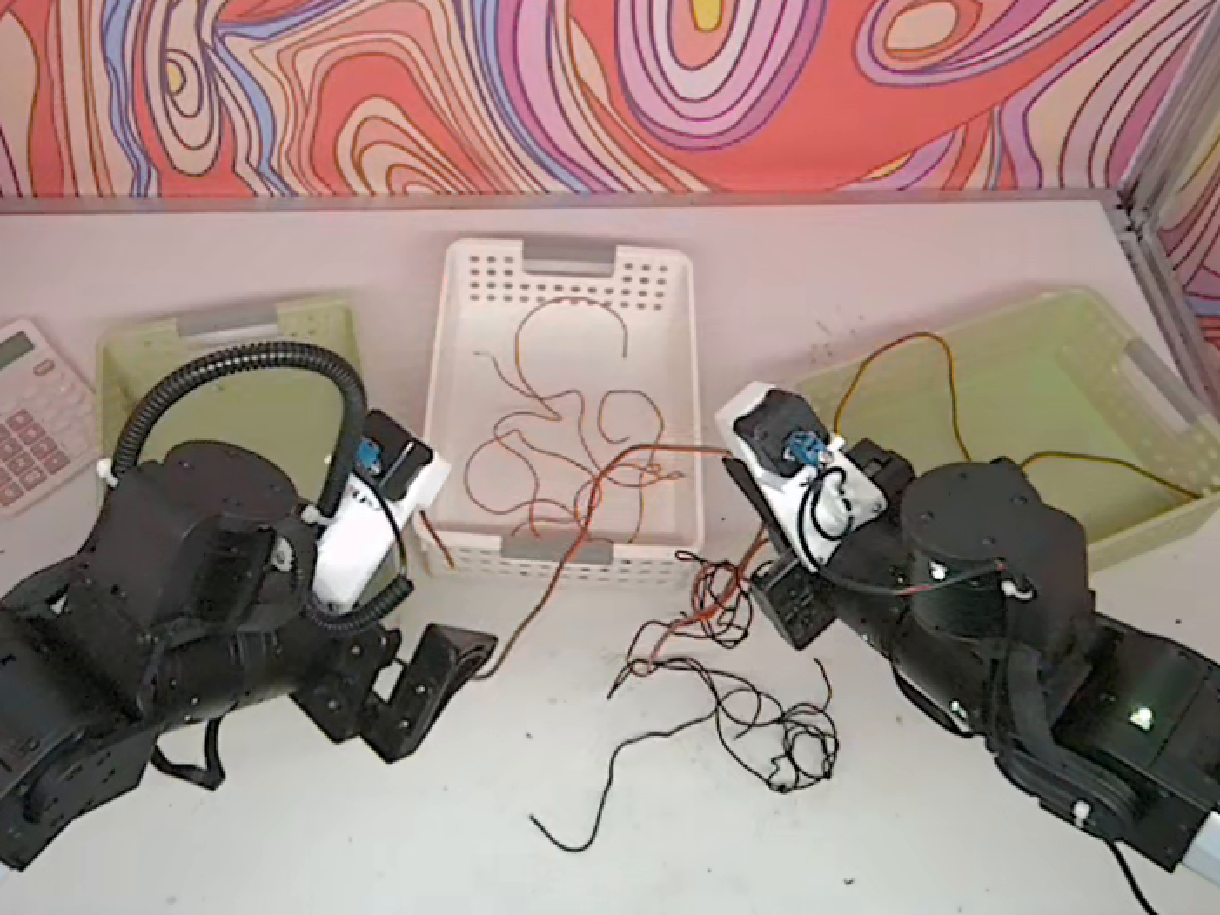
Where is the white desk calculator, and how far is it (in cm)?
(11, 406), 105.1 cm
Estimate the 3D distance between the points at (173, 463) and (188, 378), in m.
0.053
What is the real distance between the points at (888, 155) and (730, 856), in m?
0.704
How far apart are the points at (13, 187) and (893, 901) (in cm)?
99.0
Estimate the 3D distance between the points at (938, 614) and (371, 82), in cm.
78.2
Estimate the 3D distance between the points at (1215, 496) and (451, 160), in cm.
71.6
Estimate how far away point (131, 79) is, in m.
1.172
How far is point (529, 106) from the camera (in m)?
1.208
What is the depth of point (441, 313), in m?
1.045
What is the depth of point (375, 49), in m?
1.153
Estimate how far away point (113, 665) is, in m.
0.503
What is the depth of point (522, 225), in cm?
127.9
